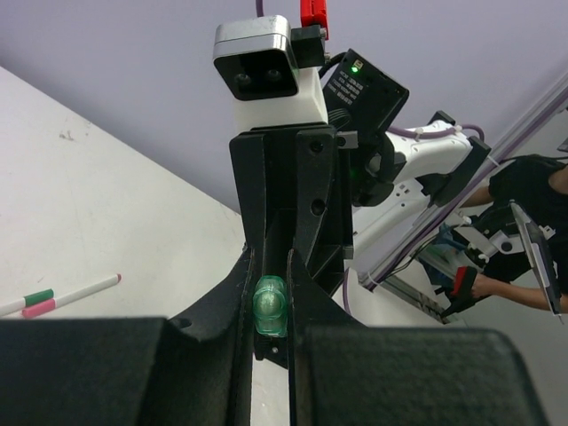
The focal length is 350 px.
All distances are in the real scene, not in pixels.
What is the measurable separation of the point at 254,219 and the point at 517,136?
2.322 ft

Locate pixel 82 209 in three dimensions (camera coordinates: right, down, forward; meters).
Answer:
(-0.328, -0.011, 0.543)

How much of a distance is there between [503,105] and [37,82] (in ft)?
3.227

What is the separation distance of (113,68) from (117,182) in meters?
0.266

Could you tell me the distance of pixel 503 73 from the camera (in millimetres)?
664

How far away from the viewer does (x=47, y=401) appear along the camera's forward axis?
3.3 cm

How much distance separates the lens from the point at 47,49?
28.16 inches

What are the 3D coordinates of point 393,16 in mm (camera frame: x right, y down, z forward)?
(192, -368, 633)

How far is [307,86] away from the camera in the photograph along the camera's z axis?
0.671 feet

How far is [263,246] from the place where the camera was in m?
0.194

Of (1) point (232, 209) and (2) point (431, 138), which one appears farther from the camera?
(1) point (232, 209)

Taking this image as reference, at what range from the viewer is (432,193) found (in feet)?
1.709

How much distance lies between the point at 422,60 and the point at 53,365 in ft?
2.486

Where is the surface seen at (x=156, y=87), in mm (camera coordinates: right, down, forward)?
(-284, -274, 735)

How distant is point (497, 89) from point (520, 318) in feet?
6.797

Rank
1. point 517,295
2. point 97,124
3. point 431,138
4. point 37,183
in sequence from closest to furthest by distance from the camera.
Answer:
point 431,138 < point 37,183 < point 97,124 < point 517,295

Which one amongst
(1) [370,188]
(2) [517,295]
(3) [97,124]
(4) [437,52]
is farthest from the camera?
(2) [517,295]

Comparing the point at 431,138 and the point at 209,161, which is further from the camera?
the point at 209,161

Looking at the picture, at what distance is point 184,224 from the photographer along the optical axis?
2.186 feet

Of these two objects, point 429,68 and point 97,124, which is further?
point 97,124

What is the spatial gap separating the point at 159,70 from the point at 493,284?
1326 mm

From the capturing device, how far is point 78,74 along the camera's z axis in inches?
28.91

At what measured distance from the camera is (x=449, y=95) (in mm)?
690
